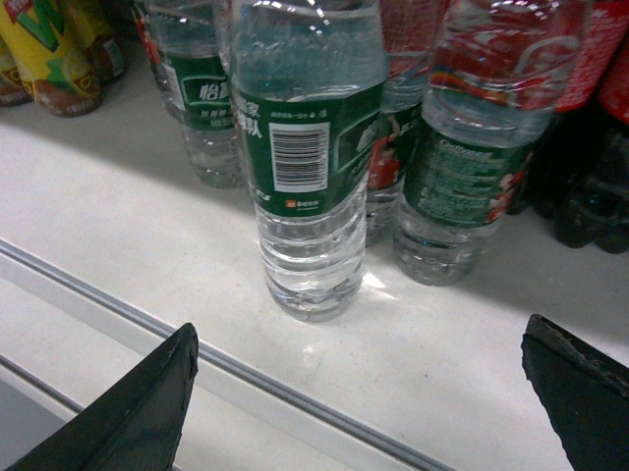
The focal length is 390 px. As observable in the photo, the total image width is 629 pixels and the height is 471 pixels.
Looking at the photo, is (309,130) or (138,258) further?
(138,258)

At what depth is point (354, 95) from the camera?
139 millimetres

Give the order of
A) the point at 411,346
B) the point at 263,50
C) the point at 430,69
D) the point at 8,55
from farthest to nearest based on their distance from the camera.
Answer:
1. the point at 8,55
2. the point at 411,346
3. the point at 430,69
4. the point at 263,50

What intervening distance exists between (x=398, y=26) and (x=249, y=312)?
0.185m

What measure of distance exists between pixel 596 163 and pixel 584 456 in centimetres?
23.2

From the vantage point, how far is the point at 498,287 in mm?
270

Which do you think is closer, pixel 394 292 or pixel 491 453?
pixel 491 453

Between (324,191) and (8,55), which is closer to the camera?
(324,191)

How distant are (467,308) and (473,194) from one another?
0.090 m

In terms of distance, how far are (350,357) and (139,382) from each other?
0.570ft

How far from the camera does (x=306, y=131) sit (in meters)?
0.140

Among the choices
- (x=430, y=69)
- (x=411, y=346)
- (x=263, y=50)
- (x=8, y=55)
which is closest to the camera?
(x=263, y=50)

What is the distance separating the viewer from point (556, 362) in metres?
0.086

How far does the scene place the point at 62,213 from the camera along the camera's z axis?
12.54 inches

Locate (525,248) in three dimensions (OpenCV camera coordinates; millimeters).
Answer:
(154, 3, 294)

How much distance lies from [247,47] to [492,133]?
116mm

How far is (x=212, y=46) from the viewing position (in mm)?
244

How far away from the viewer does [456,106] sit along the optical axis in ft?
0.592

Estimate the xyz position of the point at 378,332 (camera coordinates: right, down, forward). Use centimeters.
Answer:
(3.6, 5.6, 24.8)

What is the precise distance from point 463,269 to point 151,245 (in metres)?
0.226

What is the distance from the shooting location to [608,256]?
0.950ft

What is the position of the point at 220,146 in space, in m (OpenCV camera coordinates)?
(-0.078, -0.076, 0.302)

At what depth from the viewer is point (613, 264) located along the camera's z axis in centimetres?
28.5
